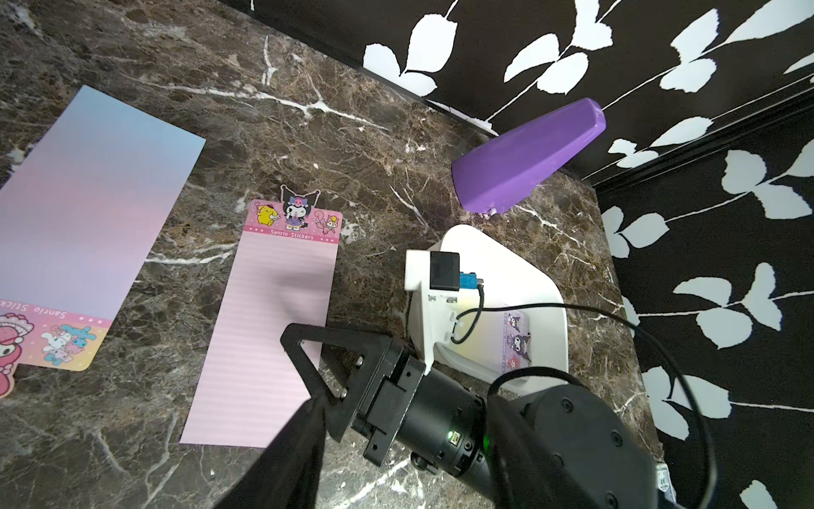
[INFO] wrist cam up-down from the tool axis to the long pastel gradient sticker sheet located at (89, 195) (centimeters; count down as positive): -1.8
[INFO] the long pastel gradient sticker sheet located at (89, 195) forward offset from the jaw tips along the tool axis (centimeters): 16.3
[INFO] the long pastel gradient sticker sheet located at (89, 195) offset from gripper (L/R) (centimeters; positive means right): -25.4
